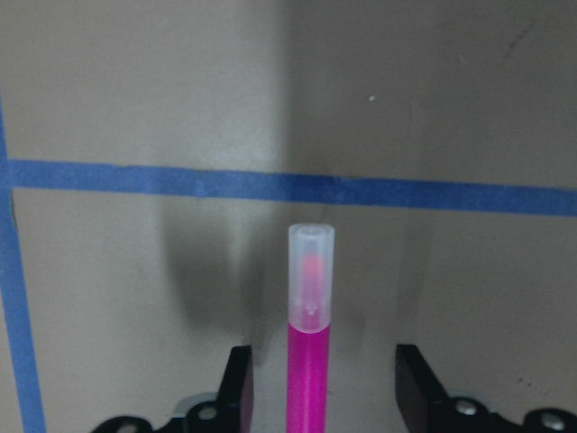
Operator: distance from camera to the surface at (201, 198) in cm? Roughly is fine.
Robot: 15 centimetres
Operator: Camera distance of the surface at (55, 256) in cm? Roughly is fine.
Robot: 16 centimetres
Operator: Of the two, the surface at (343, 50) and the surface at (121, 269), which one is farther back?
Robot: The surface at (121, 269)
